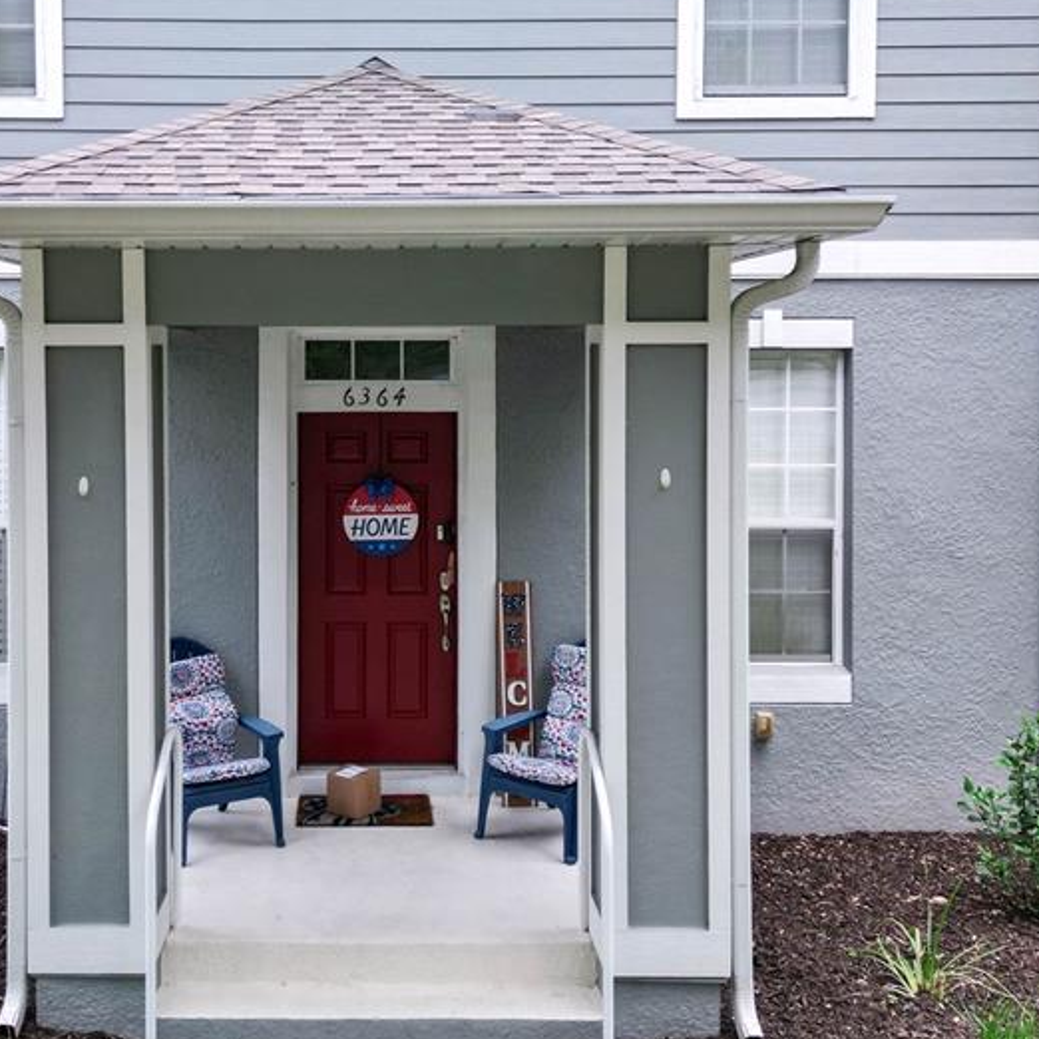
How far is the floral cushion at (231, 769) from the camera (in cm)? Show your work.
Edges: (182, 777), (270, 764)
Actual size ≈ 41.3 cm
Apparent size = √((270 - 182)² + (777 - 764)²) = 89 px
Focal length ≈ 1090 px
Depth = focal length × actual size / apparent size = 1090 × 41.3 / 89 = 505.8 cm
